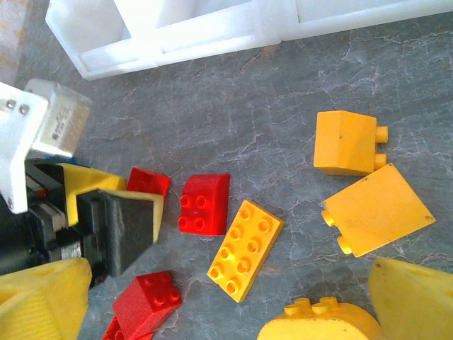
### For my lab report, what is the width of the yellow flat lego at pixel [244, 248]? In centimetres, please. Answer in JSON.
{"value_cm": 3.3}

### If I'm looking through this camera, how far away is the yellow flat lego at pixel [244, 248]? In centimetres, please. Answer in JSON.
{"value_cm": 19.0}

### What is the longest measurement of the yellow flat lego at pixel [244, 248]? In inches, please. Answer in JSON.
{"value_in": 2.4}

